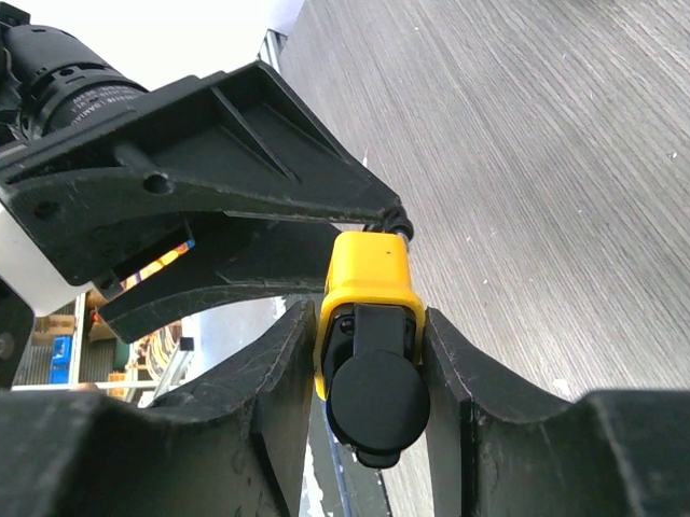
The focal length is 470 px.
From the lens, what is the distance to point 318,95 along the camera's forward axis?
0.563 metres

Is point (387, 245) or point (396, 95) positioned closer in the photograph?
point (387, 245)

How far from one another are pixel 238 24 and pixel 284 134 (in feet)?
2.114

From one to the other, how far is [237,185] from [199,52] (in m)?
0.688

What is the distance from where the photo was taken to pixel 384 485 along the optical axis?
377 mm

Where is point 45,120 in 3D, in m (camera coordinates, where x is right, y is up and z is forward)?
(-0.122, 0.057, 0.199)

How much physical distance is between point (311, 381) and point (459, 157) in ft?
0.843

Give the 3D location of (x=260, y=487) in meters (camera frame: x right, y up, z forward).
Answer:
(-0.013, -0.036, 0.074)

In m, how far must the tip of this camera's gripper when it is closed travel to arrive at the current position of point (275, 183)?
0.057

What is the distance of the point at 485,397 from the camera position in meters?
0.074

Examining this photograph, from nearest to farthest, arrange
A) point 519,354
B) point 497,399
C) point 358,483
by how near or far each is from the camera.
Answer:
1. point 497,399
2. point 519,354
3. point 358,483

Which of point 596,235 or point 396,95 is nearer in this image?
point 596,235

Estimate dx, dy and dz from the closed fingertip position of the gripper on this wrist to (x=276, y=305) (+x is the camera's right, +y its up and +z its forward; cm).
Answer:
(-9.3, -4.2, 44.5)

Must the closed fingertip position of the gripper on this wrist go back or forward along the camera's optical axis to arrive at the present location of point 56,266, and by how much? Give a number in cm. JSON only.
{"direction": "forward", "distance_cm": 2.8}

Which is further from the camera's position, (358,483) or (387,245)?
(358,483)

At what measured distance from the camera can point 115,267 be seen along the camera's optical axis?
7.72 inches

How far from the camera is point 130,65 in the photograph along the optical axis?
0.742 m

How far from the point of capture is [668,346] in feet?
0.670

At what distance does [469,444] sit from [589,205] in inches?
8.57

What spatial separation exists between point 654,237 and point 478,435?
0.203 meters

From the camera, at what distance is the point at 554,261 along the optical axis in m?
0.261

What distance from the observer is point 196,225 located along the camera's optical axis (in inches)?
8.34

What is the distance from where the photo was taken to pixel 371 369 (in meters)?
0.107

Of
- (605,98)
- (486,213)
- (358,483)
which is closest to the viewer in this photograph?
(605,98)

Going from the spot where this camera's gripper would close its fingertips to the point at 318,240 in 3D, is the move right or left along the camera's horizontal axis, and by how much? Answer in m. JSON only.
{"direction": "left", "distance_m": 0.020}

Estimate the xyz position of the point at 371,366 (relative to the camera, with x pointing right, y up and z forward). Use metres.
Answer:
(0.006, -0.025, 0.108)

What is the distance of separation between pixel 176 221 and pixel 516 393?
0.167m
